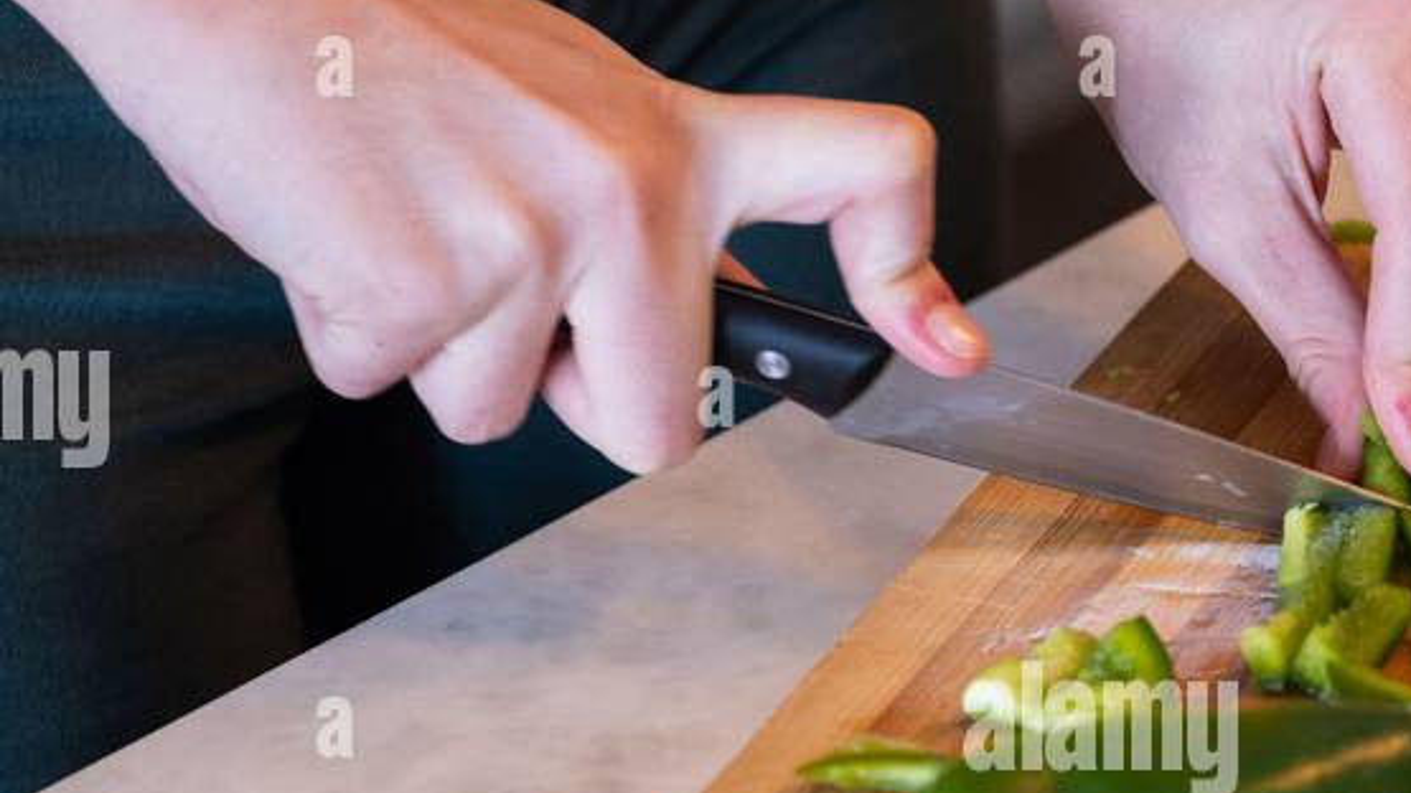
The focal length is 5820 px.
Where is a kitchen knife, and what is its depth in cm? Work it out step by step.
Location: (1005, 415)
Edges: (715, 331), (1366, 501)
Span in the image = √((1366 − 715)² + (501 − 331)²) = 673 px
Actual span ≈ 14.4 cm
Depth = focal length × actual span / span in the image = 5820 × 14.4 / 673 = 124.5 cm
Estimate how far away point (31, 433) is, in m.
1.307
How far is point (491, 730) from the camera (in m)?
1.247
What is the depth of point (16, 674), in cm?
132.3
